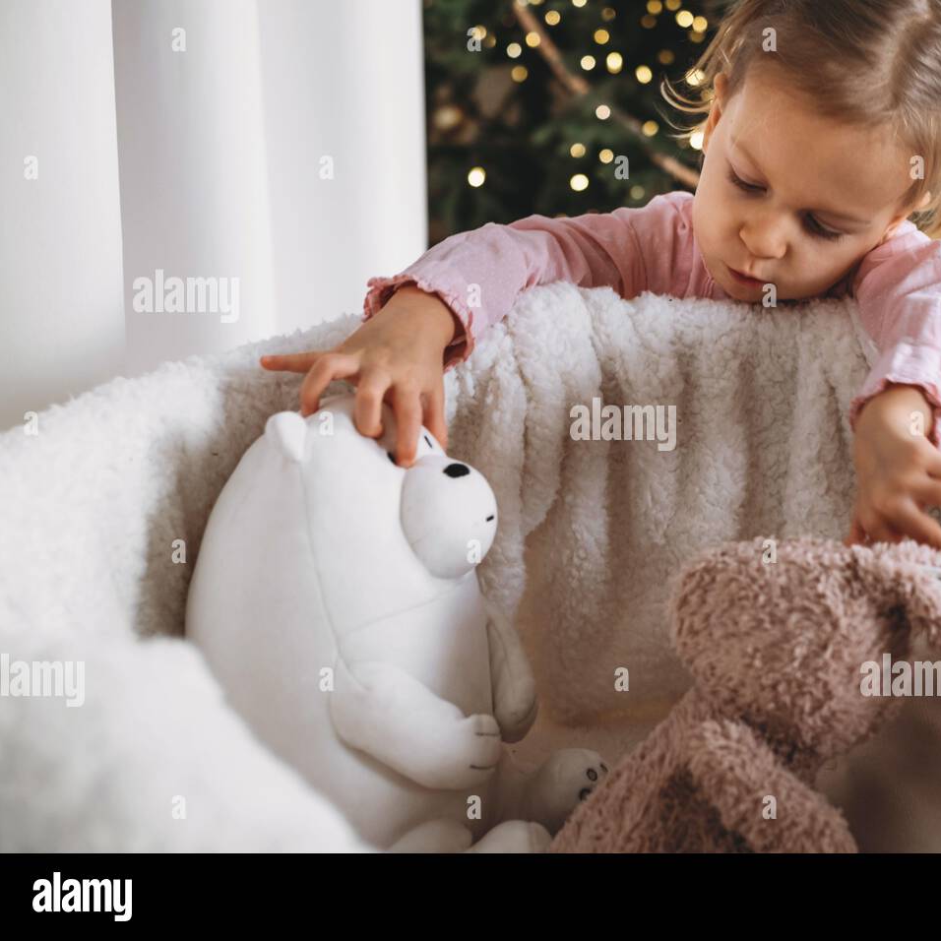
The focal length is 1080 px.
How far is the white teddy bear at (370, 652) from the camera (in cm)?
63.8
